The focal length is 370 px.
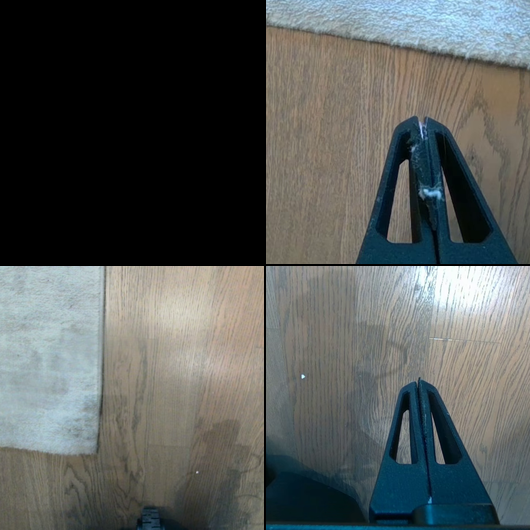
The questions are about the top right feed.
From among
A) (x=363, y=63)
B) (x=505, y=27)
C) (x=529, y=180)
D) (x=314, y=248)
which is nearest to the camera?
(x=505, y=27)

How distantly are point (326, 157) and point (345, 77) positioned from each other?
0.109 metres

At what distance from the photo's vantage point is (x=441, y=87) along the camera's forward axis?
445 mm

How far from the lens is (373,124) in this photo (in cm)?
46.2

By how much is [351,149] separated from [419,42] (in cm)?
16.2

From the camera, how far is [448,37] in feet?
1.311

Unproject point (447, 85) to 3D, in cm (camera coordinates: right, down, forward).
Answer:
(5.9, -5.5, 44.4)

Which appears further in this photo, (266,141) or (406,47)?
(266,141)

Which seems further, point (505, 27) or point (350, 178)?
point (350, 178)

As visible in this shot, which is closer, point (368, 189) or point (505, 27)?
point (505, 27)

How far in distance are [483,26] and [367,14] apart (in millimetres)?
124

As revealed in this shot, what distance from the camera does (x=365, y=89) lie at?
445 mm

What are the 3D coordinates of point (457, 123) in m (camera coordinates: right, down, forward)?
(0.074, -0.010, 0.460)

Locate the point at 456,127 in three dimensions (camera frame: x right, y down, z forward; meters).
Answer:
(0.072, -0.005, 0.461)

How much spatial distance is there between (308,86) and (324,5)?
9.7 cm

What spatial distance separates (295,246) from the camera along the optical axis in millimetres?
537

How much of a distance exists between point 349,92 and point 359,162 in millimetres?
93

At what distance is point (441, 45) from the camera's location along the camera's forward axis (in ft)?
1.322

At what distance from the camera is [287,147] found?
1.559 feet

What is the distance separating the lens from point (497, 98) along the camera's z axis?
0.448 m

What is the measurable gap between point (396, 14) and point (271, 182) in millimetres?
277

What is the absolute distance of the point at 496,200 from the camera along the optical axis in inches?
19.63

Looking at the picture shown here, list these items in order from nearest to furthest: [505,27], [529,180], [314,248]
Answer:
[505,27] → [529,180] → [314,248]
